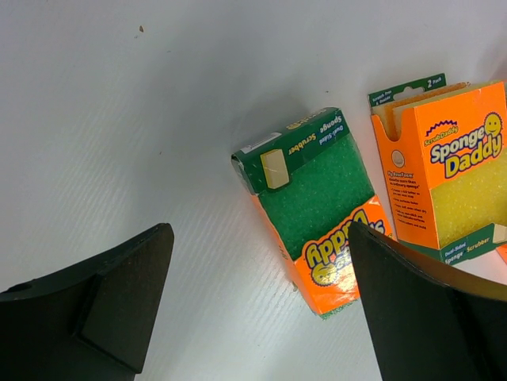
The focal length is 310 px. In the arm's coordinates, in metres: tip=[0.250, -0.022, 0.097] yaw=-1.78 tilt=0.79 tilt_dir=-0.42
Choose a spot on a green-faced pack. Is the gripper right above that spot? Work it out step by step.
Green-faced pack: at (317, 214)
Going straight down, the gripper lands at: (237, 205)
Gap right in the image ≈ 0.044 m
Gap up in the image ≈ -0.001 m
Image right, in the arm's axes = (cos(yaw), sin(yaw)) = (cos(-1.78), sin(-1.78)) = (-0.208, -0.978)
Image up, in the arm's axes = (-sin(yaw), cos(yaw)) = (0.978, -0.208)
Move = gap right × image right + gap up × image up = 0.044 × (-0.208, -0.978) + (-0.001) × (0.978, -0.208) = (-0.010, -0.043) m
Target = tip + move = (0.250, -0.022) + (-0.010, -0.043) = (0.240, -0.065) m
Length of the move = √((-0.010)² + (-0.043)²) = 0.044 m
Lined up (within 0.02 m)? 0.044 ≥ 0.02, so no
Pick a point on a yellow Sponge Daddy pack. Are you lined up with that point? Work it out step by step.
Yellow Sponge Daddy pack: at (447, 171)
Going straight down, the gripper lands at: (237, 205)
Gap right in the image ≈ 0.135 m
Gap up in the image ≈ 0.026 m
Image right, in the arm's axes = (cos(yaw), sin(yaw)) = (cos(-1.78), sin(-1.78)) = (-0.208, -0.978)
Image up, in the arm's axes = (-sin(yaw), cos(yaw)) = (0.978, -0.208)
Move = gap right × image right + gap up × image up = 0.135 × (-0.208, -0.978) + 0.026 × (0.978, -0.208) = (-0.003, -0.137) m
Target = tip + move = (0.250, -0.022) + (-0.003, -0.137) = (0.247, -0.159) m
Length of the move = √((-0.003)² + (-0.137)²) = 0.137 m
Lined up (within 0.02 m)? 0.137 ≥ 0.02, so no
